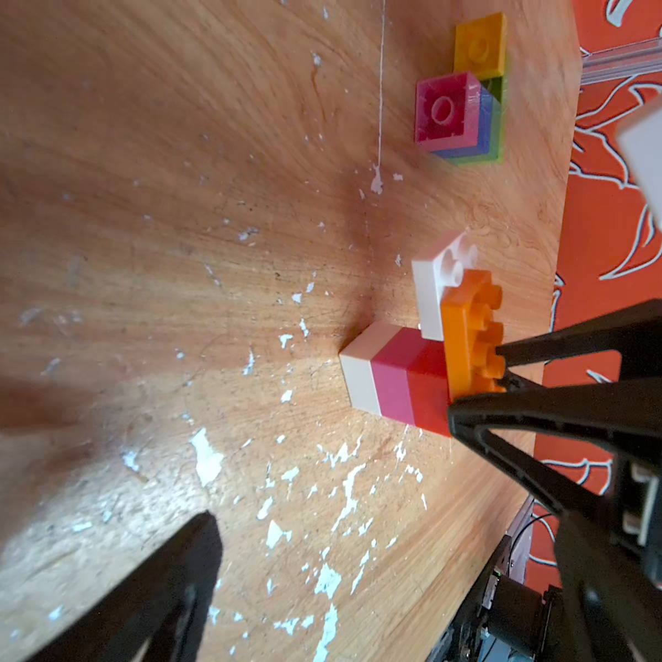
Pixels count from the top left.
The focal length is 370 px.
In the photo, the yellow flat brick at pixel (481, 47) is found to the right of the gripper.
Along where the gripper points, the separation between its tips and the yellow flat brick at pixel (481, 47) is 0.222 m.
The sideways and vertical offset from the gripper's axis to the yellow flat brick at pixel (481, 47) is 0.061 m to the right and 0.127 m up.
